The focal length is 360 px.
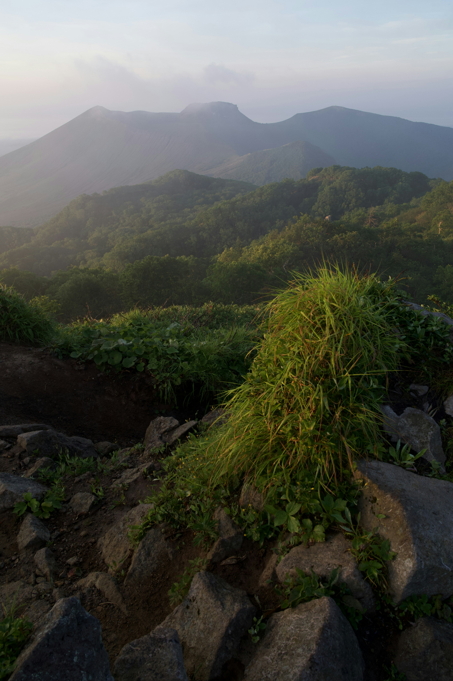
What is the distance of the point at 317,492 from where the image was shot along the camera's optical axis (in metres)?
2.08

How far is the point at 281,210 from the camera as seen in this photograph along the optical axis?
6612cm

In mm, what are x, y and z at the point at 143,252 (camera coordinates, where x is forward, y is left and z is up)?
(46562, 10808, 11460)

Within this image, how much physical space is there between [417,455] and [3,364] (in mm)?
4987

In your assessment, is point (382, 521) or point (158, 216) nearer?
point (382, 521)

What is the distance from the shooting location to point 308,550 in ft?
6.39

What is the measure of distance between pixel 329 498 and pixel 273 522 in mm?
386

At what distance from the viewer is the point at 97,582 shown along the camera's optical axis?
212 cm

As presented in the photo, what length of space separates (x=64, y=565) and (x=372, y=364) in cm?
237

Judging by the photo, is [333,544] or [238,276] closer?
[333,544]

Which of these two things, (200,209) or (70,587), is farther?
(200,209)

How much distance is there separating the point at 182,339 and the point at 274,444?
10.6 feet

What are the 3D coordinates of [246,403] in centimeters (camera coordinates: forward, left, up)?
(244, -14, -43)

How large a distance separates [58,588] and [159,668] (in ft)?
2.95

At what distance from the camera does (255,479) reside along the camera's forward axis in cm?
221

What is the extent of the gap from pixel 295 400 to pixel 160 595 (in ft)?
4.47

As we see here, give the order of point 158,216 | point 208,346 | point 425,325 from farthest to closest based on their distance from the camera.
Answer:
point 158,216
point 208,346
point 425,325

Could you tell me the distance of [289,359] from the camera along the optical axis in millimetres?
2361

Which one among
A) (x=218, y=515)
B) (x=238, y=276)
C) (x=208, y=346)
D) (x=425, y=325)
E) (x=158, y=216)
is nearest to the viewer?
(x=218, y=515)

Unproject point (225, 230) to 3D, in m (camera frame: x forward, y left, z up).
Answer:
(57.81, 0.12, 17.79)

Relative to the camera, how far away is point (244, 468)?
2309 mm

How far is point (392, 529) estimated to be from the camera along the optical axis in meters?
1.86

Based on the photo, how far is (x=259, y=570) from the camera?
204 cm
